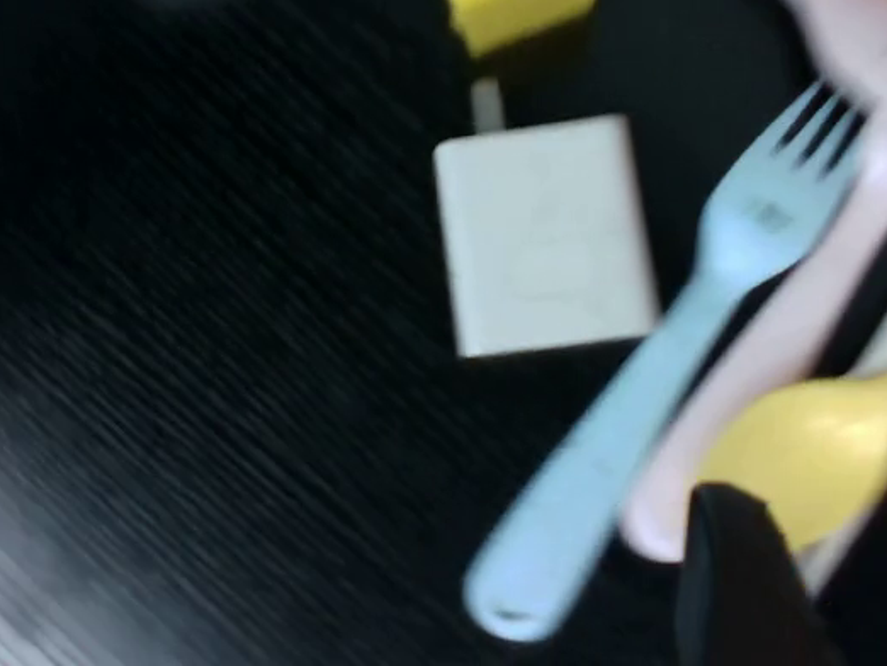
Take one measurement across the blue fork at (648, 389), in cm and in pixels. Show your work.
Real size ≈ 15.8 cm
Endpoints: (486, 630), (845, 100)
Apparent size = √((845 - 486)² + (630 - 100)²) = 640 px
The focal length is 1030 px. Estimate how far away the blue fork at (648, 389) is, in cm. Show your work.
Distance = focal length · real size / apparent size = 1030 · 15.8 / 640 = 25.4 cm
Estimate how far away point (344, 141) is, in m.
0.277
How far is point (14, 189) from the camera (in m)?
0.287
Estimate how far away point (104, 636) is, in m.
0.266
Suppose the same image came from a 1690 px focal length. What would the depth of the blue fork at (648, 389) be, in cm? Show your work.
Distance = focal length · real size / apparent size = 1690 · 15.8 / 640 = 41.7 cm
